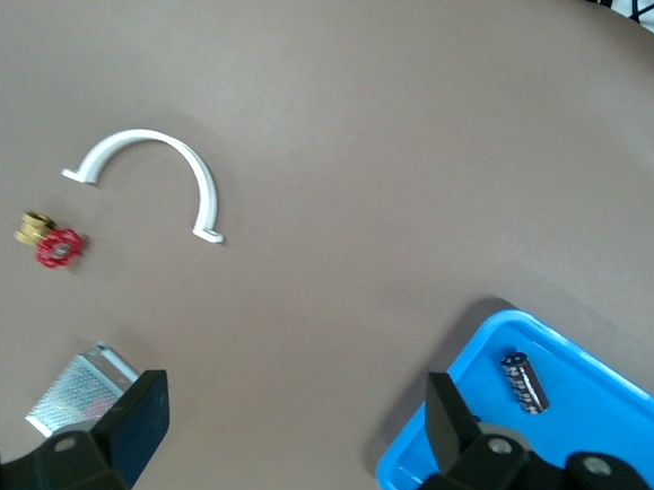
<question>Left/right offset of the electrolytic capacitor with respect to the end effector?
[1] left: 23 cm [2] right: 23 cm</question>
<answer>2</answer>
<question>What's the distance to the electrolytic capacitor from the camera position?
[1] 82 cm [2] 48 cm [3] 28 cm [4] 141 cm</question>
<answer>2</answer>
